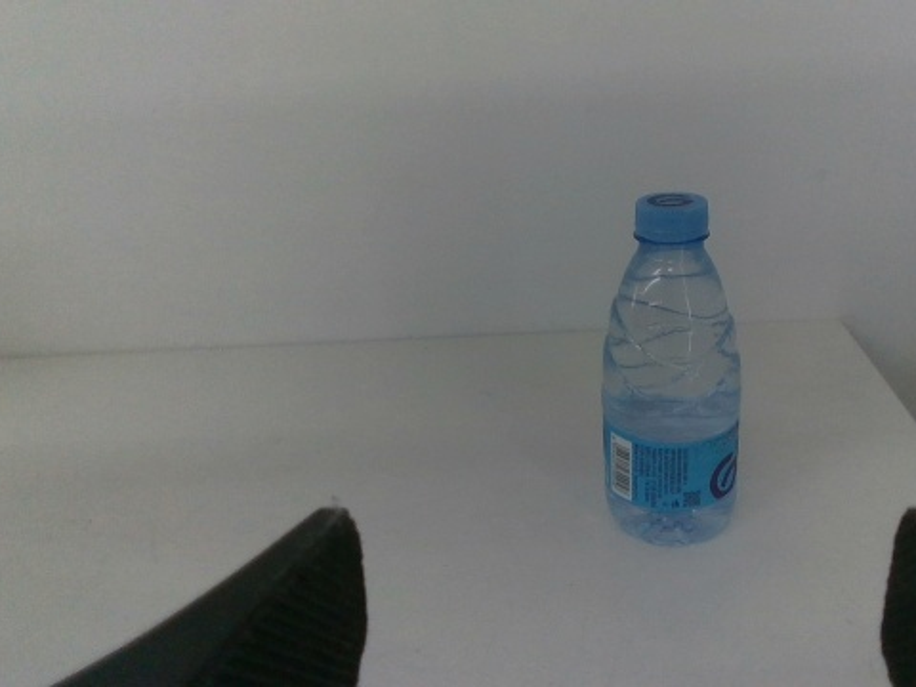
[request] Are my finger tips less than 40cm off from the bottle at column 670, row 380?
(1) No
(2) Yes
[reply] 2
